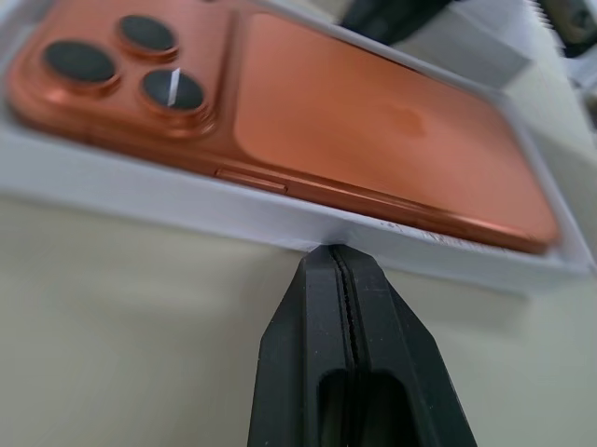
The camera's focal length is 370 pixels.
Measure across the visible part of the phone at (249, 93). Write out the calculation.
True span ≈ 15.7 cm
Opposite edges: (28, 38), (526, 162)
Span in the image = sqrt((526 - 28)^2 + (162 - 38)^2) = 513 px
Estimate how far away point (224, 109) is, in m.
0.088
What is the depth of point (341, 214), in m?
0.087
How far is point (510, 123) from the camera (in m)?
0.159
